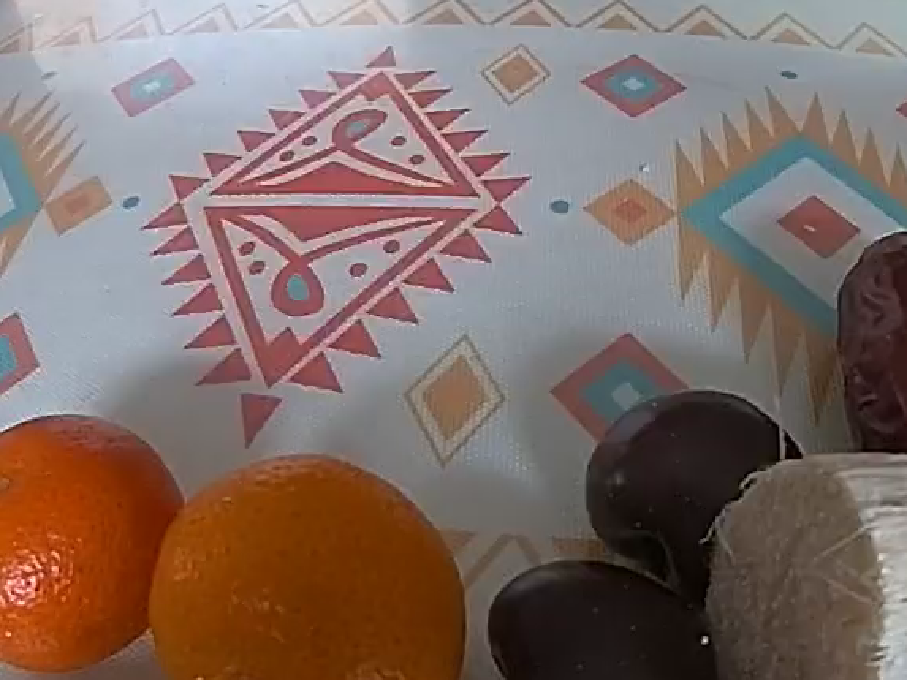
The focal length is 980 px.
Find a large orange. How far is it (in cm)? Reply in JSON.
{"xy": [303, 600], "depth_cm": 9.3}
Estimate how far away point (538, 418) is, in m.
0.147
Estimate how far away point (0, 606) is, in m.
0.102
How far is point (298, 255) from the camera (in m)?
0.169
